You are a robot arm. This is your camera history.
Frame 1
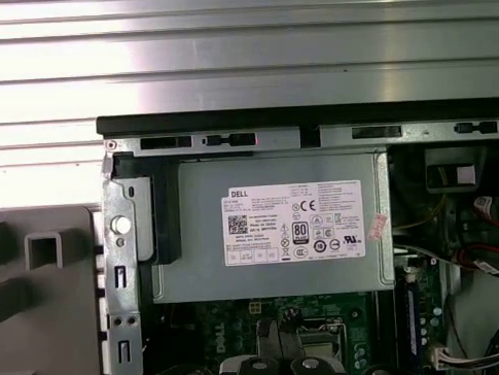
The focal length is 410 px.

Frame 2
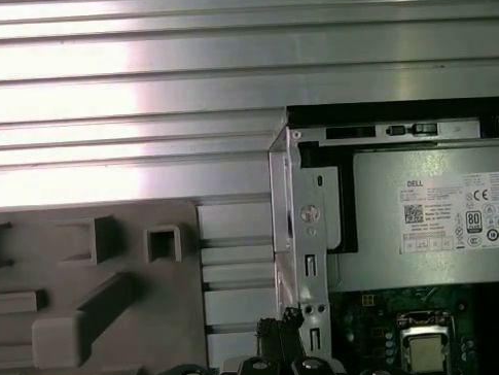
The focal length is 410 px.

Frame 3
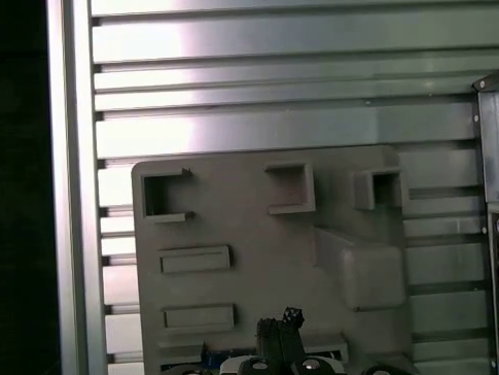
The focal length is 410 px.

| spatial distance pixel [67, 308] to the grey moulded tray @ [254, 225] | 6.6 in |
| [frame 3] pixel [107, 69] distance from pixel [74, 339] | 8.8 in |
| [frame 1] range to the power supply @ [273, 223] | 8.8 in |
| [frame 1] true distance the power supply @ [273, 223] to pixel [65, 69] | 10.9 in |
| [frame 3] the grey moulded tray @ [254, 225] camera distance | 13.0 in |
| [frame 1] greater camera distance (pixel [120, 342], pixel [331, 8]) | pixel [331, 8] |
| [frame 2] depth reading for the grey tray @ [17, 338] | 14.6 in |
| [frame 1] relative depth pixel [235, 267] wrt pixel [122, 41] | -6.2 in |
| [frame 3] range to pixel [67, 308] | 13.1 in |
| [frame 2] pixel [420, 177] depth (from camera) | 8.8 in |
